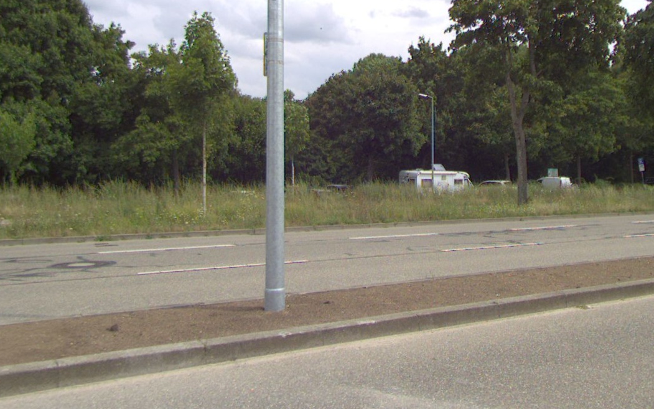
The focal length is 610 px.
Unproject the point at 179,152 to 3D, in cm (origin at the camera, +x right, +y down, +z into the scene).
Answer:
(-901, -304, 3746)

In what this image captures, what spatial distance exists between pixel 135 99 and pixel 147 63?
4234 millimetres

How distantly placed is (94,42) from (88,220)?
27.0m

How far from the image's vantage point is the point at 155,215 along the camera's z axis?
723 inches

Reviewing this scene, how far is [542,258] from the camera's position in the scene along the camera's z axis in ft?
33.8

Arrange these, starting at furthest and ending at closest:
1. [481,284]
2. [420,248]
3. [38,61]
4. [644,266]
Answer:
[38,61] > [420,248] > [644,266] > [481,284]

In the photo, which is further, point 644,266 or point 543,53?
point 543,53

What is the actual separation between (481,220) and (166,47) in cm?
2464

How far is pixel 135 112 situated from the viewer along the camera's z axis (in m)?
41.5

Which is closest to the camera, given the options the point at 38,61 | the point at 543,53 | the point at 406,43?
the point at 543,53

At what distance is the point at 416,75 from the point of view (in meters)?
52.4

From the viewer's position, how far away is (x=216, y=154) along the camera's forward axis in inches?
1725

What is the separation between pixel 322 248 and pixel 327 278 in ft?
12.6

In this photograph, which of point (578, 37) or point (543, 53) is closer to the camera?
point (578, 37)

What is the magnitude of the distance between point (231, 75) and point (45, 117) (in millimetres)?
21185

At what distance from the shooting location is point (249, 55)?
5.70 metres

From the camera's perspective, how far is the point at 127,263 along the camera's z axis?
10284mm

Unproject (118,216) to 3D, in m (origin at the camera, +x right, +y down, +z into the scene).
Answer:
(-5.67, 0.29, 16.78)

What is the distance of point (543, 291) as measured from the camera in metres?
6.65

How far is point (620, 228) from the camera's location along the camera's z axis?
647 inches

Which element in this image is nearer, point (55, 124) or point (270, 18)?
point (270, 18)

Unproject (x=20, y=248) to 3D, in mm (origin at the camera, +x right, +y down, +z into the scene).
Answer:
(-6374, 863, 12886)

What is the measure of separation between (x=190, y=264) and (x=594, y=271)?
613 cm
